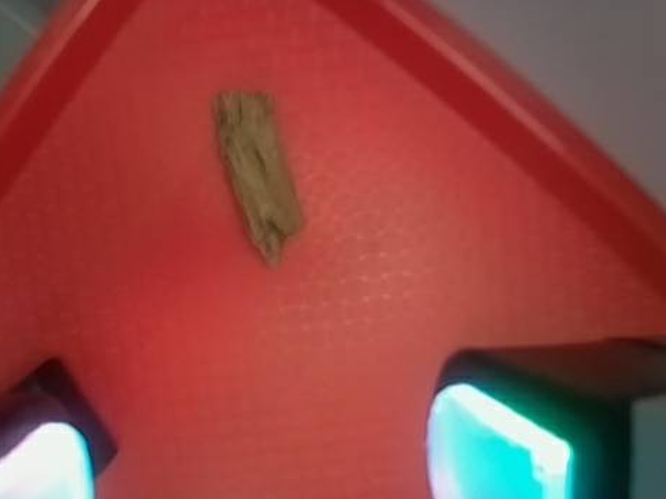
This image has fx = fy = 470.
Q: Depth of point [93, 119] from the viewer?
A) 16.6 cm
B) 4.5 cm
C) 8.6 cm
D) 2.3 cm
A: A) 16.6 cm
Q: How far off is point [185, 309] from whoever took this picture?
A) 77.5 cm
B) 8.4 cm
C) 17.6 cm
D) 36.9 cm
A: C) 17.6 cm
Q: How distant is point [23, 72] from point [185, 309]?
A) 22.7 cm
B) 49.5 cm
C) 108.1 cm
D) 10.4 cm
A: D) 10.4 cm
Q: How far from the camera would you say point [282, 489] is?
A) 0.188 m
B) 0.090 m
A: A) 0.188 m
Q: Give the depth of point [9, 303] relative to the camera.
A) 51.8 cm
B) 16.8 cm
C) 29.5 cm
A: B) 16.8 cm
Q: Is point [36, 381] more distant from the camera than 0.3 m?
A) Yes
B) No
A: B) No
